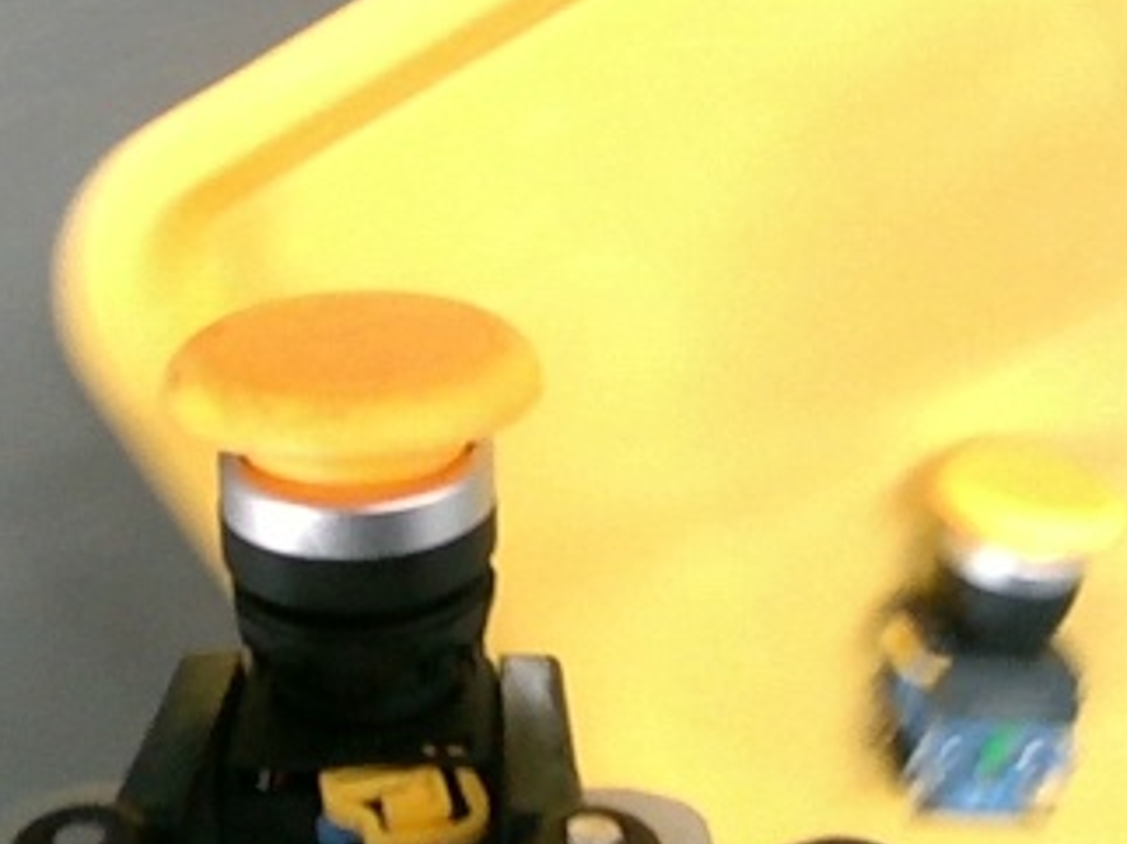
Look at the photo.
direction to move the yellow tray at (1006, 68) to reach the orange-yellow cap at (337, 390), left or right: left
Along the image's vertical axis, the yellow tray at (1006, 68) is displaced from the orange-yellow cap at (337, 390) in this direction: up.
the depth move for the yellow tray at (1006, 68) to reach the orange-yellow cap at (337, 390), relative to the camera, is closer
